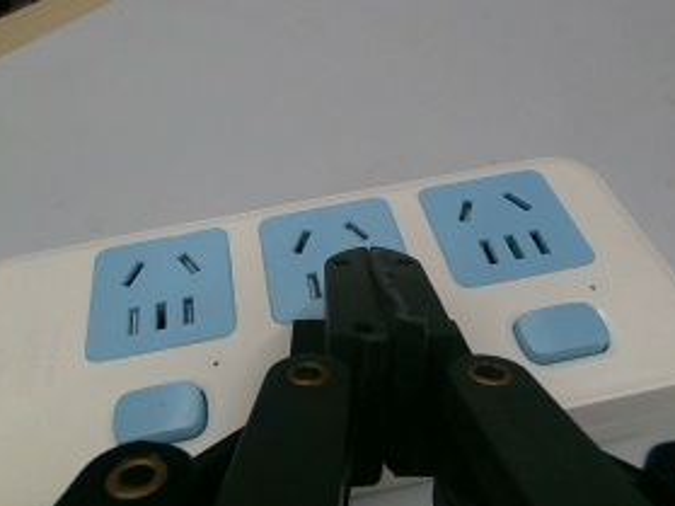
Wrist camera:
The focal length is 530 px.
Dragging the mouse pointer from the blue switch button at column 560, row 332 to the power strip in this image, which way would it move, left or right?
=> left
Dragging a cursor across the photo from the left edge to the right edge, which would it pass first, the power strip or the blue switch button at column 560, row 332?
=> the power strip
